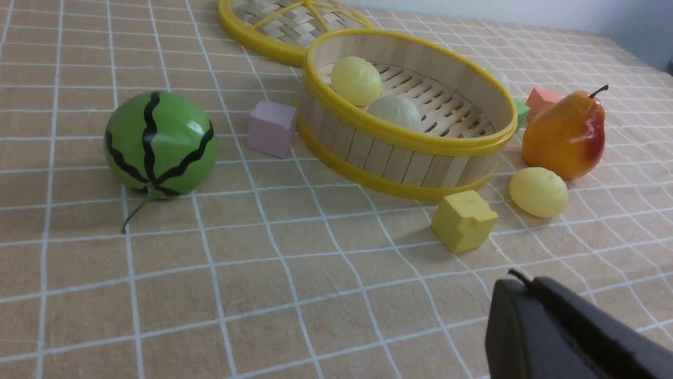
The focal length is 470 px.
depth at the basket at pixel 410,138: 15.4 in
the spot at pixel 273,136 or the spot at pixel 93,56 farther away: the spot at pixel 93,56
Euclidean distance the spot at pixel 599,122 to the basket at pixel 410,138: 8.7 in
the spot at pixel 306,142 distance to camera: 18.0 in
